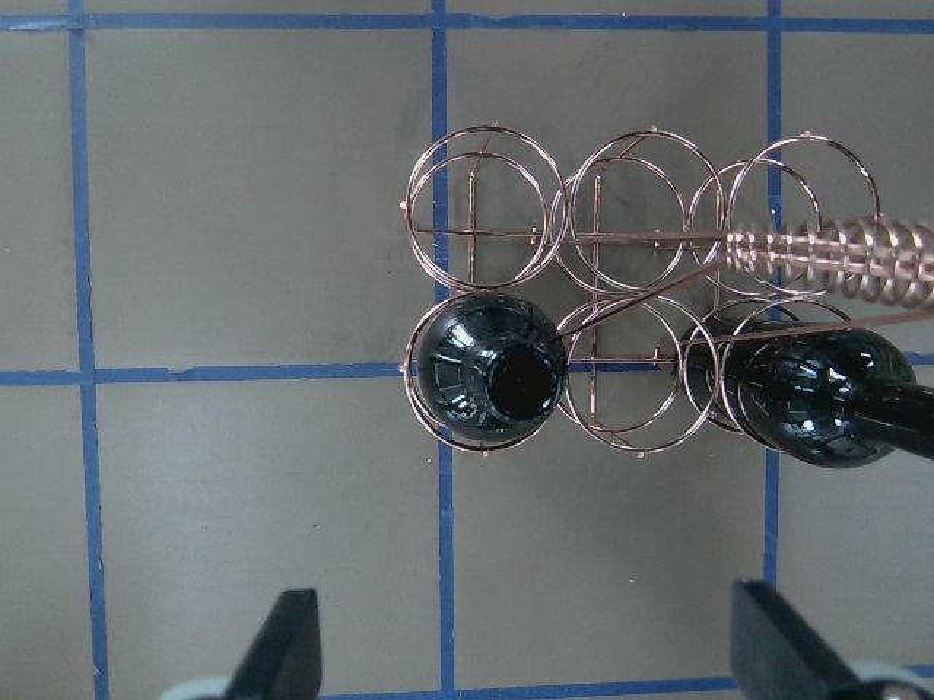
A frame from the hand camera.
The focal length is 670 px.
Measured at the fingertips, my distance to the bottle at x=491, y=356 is 9 cm.
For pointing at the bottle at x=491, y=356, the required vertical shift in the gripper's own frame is up.
